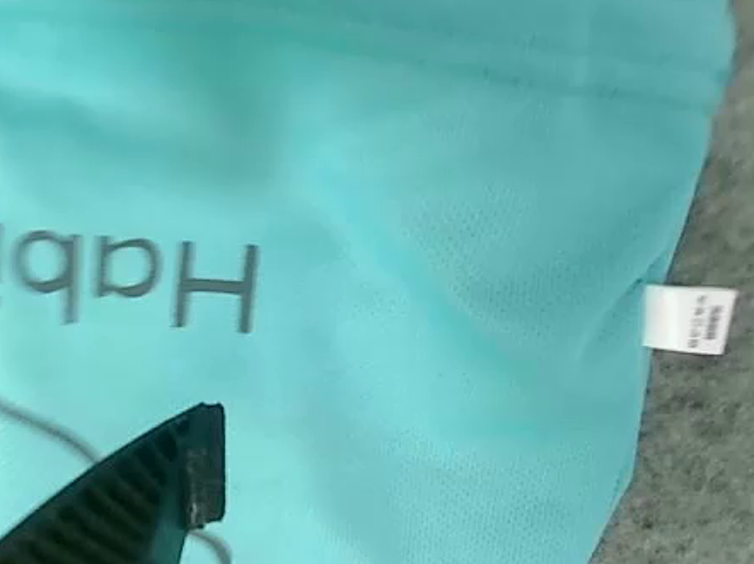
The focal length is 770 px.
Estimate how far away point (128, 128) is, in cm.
15.9
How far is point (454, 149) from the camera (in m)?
0.156
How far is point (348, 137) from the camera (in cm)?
15.7
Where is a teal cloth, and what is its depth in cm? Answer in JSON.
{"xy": [335, 167], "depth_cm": 16.0}
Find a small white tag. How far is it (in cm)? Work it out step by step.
Location: (686, 321)
Endpoints: (646, 318), (729, 322)
Apparent size = sqrt((729 - 646)^2 + (322 - 318)^2) = 83 px
True size ≈ 1.9 cm
Distance from the camera = focal length * true size / apparent size = 770 * 1.9 / 83 = 17.6 cm
